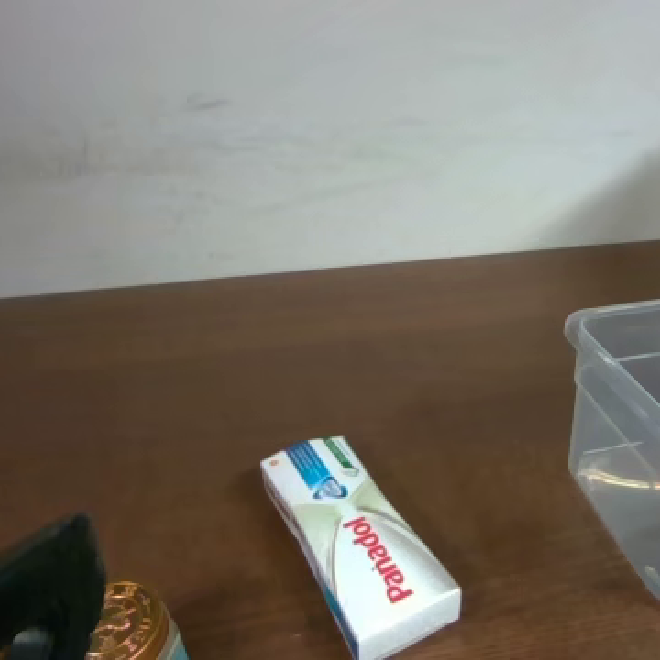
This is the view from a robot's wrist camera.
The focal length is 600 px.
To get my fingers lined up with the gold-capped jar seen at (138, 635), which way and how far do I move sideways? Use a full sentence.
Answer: The left/right gap between the gripper fingers and the gold-capped jar seen at (138, 635) measures 9.2 centimeters to the left.
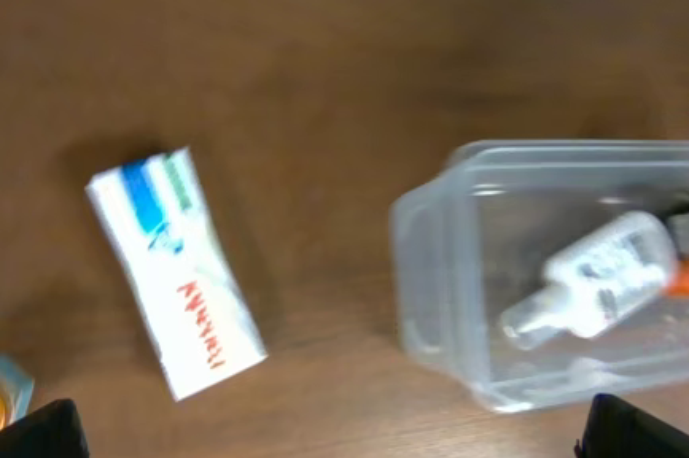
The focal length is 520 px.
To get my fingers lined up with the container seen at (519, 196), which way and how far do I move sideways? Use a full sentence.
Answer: The left/right gap between the gripper fingers and the container seen at (519, 196) measures 13.1 centimeters to the right.
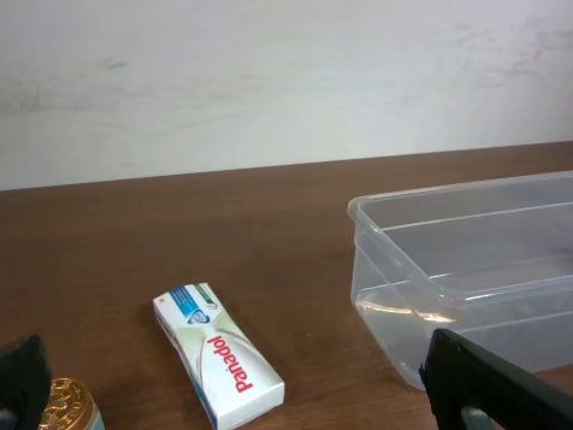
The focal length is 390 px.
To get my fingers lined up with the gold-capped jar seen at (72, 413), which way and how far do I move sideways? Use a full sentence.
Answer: The left/right gap between the gripper fingers and the gold-capped jar seen at (72, 413) measures 9.0 centimeters to the left.
